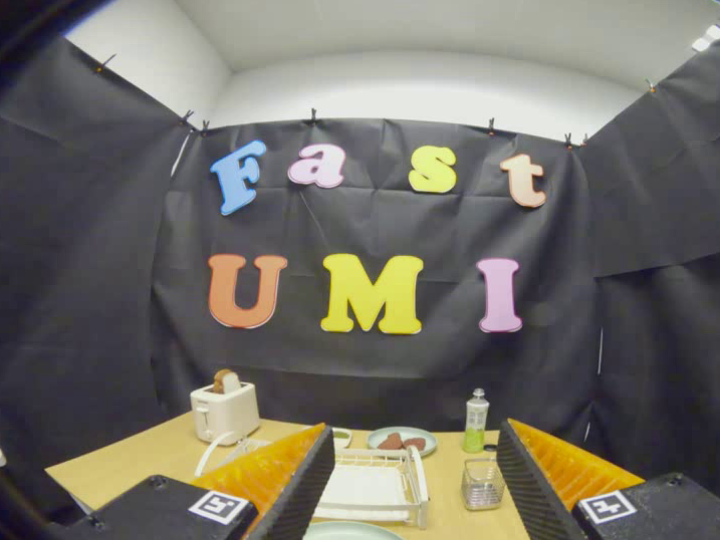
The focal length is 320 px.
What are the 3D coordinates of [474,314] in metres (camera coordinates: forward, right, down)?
(1.067, 0.396, 0.176)

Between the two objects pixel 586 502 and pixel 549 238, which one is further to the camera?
pixel 549 238

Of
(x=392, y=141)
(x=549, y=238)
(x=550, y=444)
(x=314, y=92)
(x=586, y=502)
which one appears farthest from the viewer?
(x=314, y=92)

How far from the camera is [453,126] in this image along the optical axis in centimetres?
128.4

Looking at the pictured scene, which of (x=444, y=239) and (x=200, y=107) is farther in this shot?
(x=200, y=107)

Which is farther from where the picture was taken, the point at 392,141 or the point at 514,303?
the point at 392,141

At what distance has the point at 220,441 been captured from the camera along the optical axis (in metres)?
0.656

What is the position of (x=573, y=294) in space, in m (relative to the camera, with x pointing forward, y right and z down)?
(1.033, 0.805, 0.092)

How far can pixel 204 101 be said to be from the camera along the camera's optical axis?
1383 millimetres

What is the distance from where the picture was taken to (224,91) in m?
1.523

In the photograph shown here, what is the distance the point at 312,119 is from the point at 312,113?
0.050 metres

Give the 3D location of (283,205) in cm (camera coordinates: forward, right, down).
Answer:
(121.0, -30.1, -28.8)

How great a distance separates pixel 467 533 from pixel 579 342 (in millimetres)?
961

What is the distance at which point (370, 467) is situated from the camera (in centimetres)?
61.6

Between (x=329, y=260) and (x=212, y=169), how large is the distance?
754mm

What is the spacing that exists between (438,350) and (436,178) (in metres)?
0.759

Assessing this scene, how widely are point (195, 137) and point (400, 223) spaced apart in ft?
3.751

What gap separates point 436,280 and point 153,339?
114.8 centimetres

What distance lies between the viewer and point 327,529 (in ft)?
1.118

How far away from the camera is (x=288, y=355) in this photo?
1078 millimetres

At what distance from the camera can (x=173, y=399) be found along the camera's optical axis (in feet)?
3.373

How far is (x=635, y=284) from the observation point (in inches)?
31.24

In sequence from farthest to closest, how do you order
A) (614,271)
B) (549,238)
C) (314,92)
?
(314,92) > (549,238) > (614,271)
